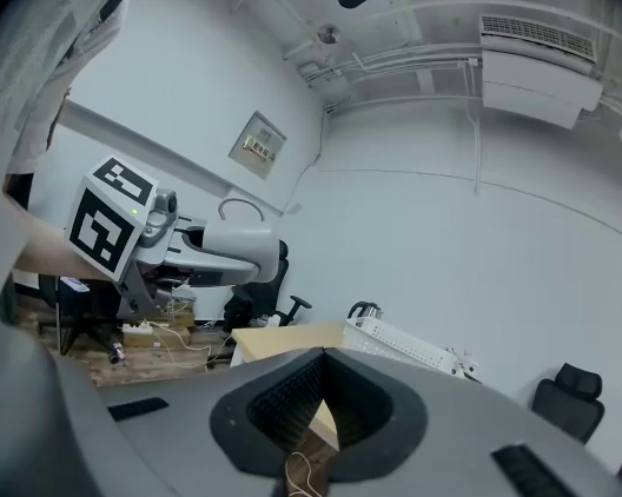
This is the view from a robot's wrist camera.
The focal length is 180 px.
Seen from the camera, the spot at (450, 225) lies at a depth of 1.10 m.
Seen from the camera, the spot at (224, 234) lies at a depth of 0.19 m.
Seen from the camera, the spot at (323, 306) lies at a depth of 1.56 m.
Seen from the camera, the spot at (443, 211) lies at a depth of 1.16 m.
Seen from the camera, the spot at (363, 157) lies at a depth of 1.74 m.
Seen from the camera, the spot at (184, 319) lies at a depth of 1.34 m.
